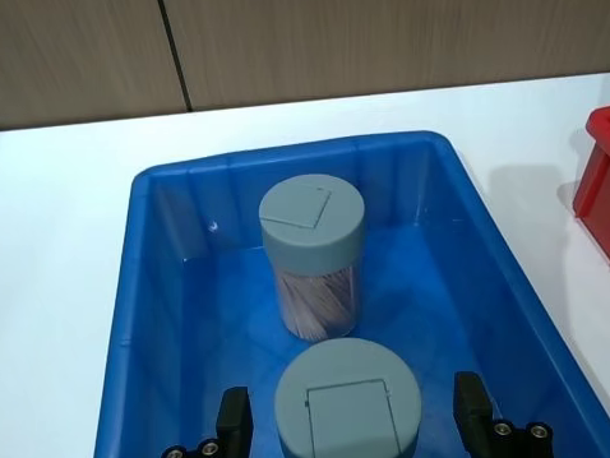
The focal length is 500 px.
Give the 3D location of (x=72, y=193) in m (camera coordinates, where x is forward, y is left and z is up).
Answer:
(0.383, 0.173, 0.027)

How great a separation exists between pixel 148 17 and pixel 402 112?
22.1 cm

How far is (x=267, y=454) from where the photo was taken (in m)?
0.230

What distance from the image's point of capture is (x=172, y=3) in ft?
1.285

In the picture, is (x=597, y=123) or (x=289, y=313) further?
(x=597, y=123)

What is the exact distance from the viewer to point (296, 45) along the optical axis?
1.392ft

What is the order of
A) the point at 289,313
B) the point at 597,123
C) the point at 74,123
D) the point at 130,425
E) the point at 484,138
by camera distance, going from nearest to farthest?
the point at 130,425
the point at 289,313
the point at 597,123
the point at 484,138
the point at 74,123

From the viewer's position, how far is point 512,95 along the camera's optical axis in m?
0.450

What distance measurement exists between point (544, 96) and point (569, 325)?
0.254 metres

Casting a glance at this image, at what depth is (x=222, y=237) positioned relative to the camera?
12.17 inches

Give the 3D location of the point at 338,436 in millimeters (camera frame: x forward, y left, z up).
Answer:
(156, -11, -65)

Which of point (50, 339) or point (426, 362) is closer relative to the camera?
point (426, 362)

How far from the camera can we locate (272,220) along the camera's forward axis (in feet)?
0.720

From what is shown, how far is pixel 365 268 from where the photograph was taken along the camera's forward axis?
0.305 meters

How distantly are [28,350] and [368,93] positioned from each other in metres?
0.337

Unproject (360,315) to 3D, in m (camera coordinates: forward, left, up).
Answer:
(0.275, -0.031, -0.048)

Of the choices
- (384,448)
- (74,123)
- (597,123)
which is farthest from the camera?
(74,123)

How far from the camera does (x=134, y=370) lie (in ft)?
0.633

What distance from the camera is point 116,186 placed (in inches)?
15.22

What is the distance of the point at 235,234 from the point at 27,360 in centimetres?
13.3

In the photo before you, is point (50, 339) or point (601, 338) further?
point (50, 339)

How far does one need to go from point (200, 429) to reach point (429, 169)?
18.6cm

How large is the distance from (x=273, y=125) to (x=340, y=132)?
58 millimetres
